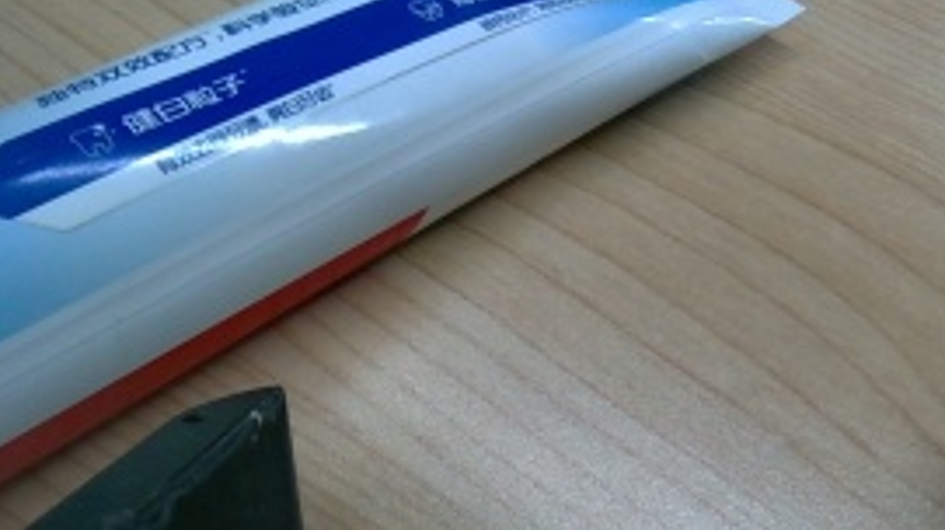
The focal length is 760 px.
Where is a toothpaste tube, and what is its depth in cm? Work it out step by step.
Pixel: (92, 235)
Edge pixels: (176, 35), (322, 285)
Size in pixels = √((322 − 176)² + (285 − 35)²) = 290 px
True size ≈ 3.7 cm
Depth = focal length × true size / size in pixels = 760 × 3.7 / 290 = 9.7 cm
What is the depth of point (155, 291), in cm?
9.3
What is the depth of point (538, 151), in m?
0.118
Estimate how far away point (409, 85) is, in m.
0.104
